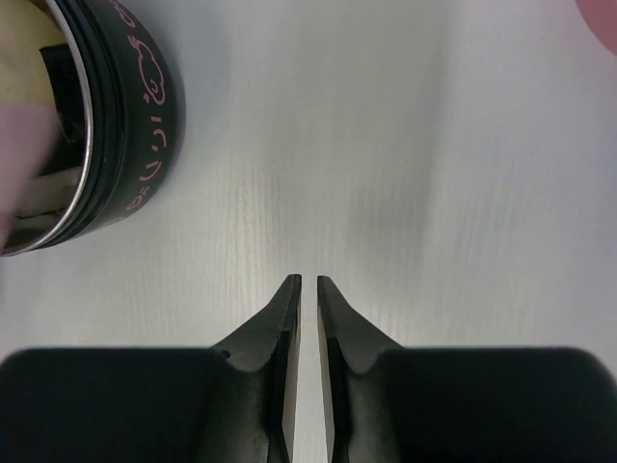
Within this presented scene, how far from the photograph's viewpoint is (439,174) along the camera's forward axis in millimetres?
173

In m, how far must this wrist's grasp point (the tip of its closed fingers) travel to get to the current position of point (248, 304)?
0.07

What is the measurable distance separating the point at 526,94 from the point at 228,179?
14.1cm

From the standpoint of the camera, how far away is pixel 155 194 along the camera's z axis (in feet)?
0.66

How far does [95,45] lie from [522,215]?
18.5cm

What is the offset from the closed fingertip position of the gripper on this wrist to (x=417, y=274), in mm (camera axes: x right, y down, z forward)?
(54, 0, 37)

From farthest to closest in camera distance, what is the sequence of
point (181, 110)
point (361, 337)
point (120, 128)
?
point (181, 110) > point (120, 128) > point (361, 337)

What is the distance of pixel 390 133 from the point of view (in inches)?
6.80

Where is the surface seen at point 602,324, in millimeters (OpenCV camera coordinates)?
(137, 42, 176)

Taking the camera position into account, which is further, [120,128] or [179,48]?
[179,48]

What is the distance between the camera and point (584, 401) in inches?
1.21

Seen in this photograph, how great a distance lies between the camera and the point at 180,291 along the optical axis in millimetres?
213

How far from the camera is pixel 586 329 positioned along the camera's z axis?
0.18 m

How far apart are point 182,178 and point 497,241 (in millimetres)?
159

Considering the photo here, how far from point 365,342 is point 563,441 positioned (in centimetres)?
5.4

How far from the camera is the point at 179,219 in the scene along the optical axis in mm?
202

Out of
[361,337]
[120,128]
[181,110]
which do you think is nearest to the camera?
[361,337]

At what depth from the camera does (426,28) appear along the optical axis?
0.16 m

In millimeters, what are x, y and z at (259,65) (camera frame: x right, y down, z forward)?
(-25, -80, 175)

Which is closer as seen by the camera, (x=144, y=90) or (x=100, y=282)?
(x=144, y=90)

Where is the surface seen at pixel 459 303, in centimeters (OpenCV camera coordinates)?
(7.3, 3.4, 18.6)

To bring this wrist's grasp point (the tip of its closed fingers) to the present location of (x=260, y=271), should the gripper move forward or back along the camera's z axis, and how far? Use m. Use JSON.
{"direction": "forward", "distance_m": 0.052}

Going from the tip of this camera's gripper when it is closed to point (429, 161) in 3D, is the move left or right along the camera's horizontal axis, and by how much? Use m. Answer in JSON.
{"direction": "right", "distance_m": 0.055}

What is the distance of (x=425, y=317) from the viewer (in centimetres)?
19.1

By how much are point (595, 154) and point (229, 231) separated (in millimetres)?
172

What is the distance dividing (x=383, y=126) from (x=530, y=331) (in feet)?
0.40

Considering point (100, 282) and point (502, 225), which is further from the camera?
point (100, 282)
